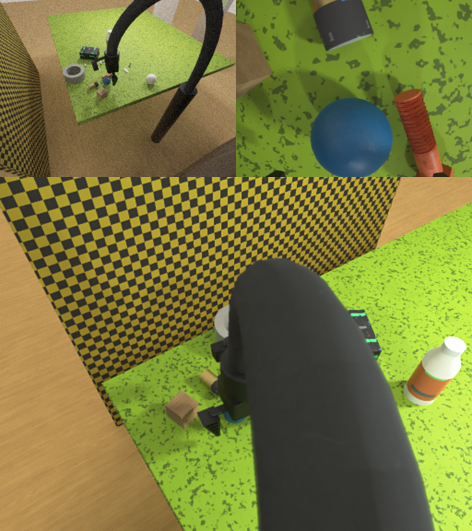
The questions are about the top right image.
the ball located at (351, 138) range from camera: 0.075 metres
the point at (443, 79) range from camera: 0.105 metres
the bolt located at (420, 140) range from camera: 0.095 metres
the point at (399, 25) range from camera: 0.101 metres
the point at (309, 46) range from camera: 0.109 metres
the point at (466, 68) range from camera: 0.102 metres
